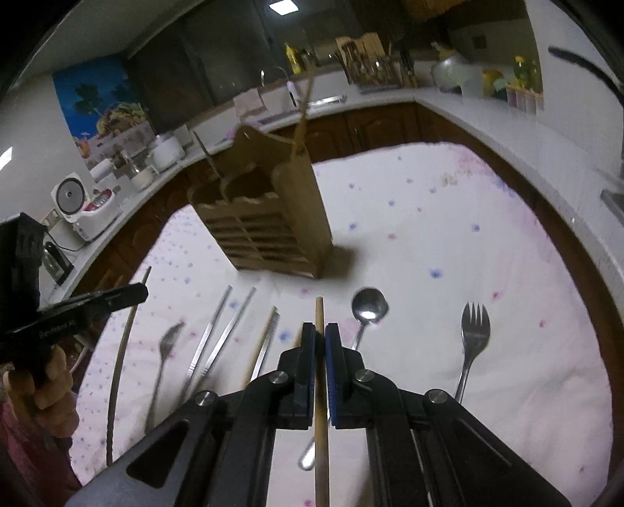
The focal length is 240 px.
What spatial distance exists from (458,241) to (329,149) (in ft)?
3.53

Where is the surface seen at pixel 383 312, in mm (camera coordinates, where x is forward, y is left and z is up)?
(225, -65, -43)

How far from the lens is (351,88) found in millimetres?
1275

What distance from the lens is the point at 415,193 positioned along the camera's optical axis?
35.0 centimetres

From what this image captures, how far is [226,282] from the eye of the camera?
1.100ft

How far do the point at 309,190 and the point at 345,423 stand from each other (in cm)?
23.0

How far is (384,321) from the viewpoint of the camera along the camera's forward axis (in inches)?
8.73

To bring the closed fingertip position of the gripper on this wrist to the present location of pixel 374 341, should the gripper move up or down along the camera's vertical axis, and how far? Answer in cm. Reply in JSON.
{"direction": "down", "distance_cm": 3.1}

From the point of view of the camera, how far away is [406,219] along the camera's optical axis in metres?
0.32

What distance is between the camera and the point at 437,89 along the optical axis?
93.0cm

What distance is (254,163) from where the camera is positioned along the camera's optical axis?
0.27 metres

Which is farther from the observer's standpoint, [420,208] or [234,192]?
[420,208]

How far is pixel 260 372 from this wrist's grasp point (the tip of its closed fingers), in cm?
12.7

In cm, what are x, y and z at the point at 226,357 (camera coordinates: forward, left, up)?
(24.4, 10.2, -10.0)

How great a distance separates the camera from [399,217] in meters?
0.32

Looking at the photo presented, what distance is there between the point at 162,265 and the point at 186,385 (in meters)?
0.32

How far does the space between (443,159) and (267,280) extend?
397 millimetres

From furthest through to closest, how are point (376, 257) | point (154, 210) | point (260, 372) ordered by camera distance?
1. point (154, 210)
2. point (376, 257)
3. point (260, 372)

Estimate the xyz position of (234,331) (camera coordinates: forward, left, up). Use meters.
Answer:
(0.267, 0.098, -0.075)

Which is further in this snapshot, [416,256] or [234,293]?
[234,293]

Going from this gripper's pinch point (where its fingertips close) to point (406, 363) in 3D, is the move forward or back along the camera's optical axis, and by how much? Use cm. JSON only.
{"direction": "forward", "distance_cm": 5.6}

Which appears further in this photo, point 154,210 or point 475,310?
point 154,210

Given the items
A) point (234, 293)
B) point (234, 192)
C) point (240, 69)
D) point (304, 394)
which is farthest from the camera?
point (240, 69)

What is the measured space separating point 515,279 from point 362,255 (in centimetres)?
18.9

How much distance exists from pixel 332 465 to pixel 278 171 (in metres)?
0.26

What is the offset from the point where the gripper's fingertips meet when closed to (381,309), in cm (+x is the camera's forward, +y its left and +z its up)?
(9.5, -6.1, -0.3)

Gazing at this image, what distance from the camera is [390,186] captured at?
38.7 centimetres
